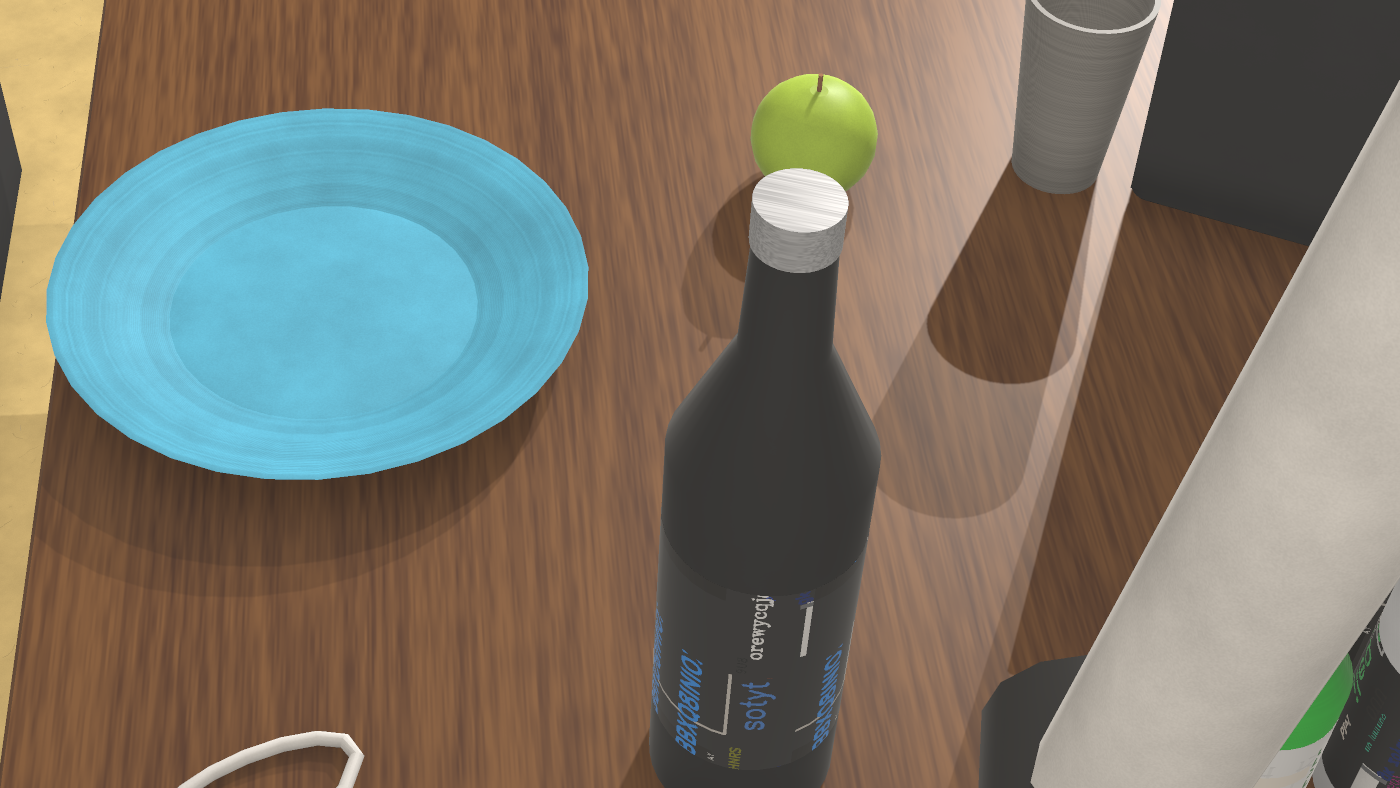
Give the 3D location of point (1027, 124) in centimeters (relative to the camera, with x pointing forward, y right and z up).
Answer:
(109.2, 17.2, 14.1)

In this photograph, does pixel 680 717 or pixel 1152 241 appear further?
pixel 1152 241

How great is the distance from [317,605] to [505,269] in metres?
0.218

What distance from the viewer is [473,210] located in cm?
106.8

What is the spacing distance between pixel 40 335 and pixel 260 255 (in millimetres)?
1225

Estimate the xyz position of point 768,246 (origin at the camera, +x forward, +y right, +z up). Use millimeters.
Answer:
(645, 21, 46)

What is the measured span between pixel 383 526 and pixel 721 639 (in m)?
0.238

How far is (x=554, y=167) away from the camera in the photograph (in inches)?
43.71

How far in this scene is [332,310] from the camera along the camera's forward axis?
1.023m

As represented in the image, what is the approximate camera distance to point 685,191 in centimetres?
110.2

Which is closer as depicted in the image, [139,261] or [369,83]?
[139,261]

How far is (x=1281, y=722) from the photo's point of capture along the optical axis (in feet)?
1.874

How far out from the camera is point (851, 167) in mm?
1070

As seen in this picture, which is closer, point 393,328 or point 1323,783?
point 1323,783

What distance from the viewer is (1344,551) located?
511mm

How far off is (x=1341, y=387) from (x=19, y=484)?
1761 mm

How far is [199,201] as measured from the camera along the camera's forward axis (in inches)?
41.79
